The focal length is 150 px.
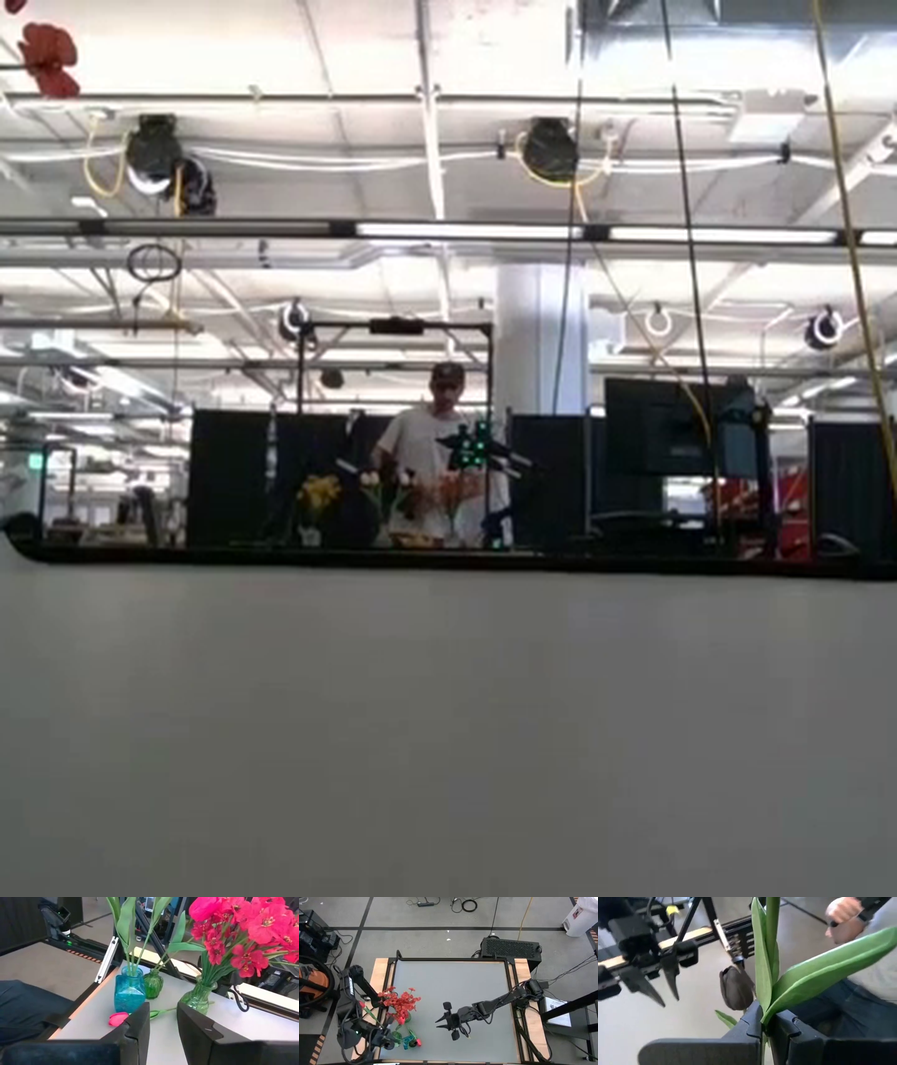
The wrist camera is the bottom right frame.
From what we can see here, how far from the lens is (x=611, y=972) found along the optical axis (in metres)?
0.24

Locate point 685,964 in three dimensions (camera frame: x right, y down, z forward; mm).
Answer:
(-136, -39, 324)

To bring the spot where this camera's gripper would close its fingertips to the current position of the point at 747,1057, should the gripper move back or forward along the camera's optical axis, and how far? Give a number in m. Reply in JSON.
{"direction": "back", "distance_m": 0.074}

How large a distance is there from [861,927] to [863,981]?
0.681ft

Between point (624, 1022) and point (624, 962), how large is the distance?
380mm

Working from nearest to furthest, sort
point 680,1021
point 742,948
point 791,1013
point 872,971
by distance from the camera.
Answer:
point 791,1013 < point 680,1021 < point 872,971 < point 742,948

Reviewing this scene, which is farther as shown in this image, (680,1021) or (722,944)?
(722,944)

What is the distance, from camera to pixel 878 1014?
1.840ft

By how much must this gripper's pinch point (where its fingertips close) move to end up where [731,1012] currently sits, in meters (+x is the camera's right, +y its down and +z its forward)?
(-0.065, 0.079, 0.382)

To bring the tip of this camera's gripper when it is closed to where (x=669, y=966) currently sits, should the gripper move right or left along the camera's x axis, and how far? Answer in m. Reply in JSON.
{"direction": "left", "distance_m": 0.154}

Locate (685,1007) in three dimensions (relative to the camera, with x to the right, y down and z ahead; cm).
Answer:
(-22.0, 8.7, 52.1)

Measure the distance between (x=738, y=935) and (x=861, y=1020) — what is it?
0.68 m

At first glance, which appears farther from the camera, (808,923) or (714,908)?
(808,923)

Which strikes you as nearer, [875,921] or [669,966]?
[669,966]

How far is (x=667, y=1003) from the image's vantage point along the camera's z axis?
541mm

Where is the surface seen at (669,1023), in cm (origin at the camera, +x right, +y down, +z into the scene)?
(-25.7, 13.3, 48.6)

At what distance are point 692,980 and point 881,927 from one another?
70.8cm

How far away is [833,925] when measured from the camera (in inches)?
21.95

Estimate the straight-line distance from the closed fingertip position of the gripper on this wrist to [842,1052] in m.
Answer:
0.08

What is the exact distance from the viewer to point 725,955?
2.235ft

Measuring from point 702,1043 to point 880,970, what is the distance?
0.71 meters

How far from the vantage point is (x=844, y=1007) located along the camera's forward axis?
62.5 cm

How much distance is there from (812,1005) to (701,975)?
0.47 m

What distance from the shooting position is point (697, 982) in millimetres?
594

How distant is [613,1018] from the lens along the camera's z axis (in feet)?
1.71

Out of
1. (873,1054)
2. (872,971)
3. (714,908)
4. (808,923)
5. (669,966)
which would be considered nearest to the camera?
(873,1054)

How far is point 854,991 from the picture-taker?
0.61 metres
